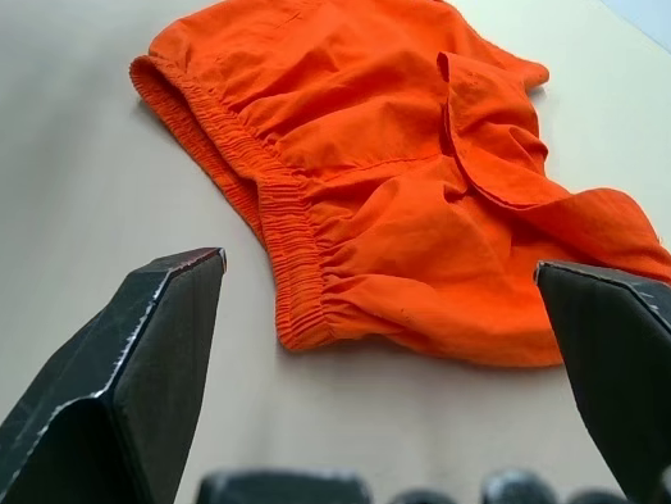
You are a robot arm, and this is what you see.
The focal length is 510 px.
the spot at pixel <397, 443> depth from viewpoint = 21.0 cm.
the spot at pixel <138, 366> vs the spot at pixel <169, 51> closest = The spot at pixel <138, 366>.
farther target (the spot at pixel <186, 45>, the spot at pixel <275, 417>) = The spot at pixel <186, 45>.
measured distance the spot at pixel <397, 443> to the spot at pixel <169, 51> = 24.7 cm.
